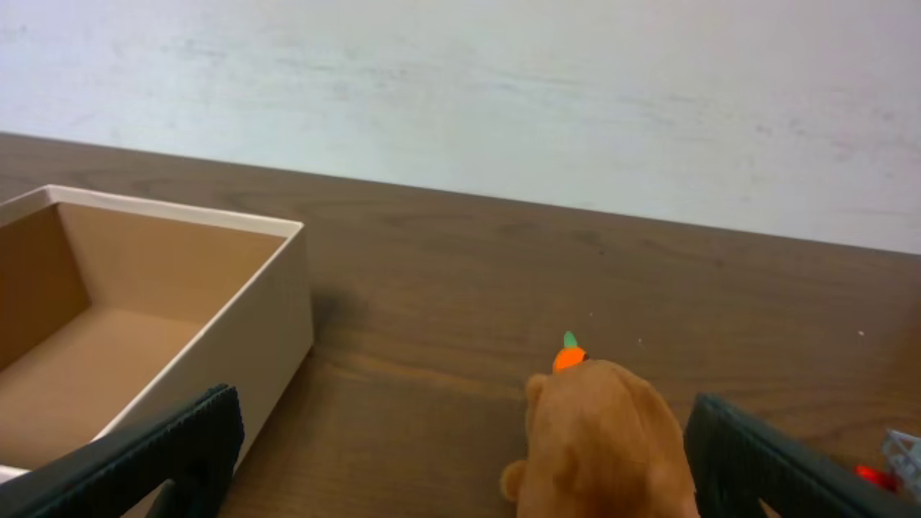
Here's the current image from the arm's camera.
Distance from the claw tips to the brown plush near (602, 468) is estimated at 11.4 centimeters.
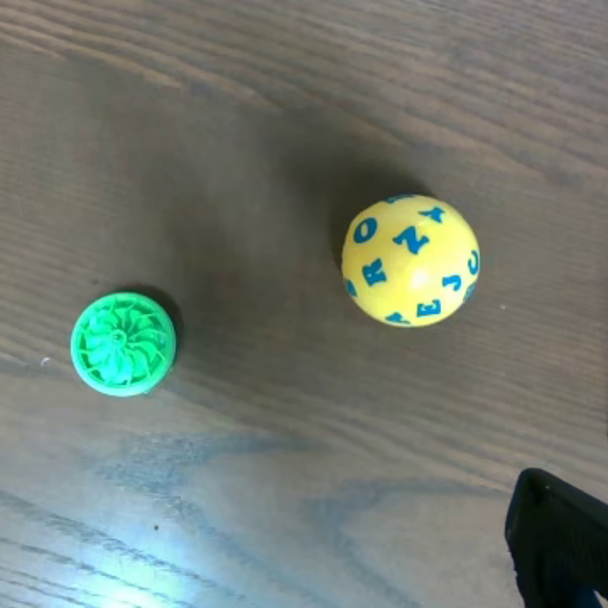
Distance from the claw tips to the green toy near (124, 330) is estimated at 18.5 centimeters.
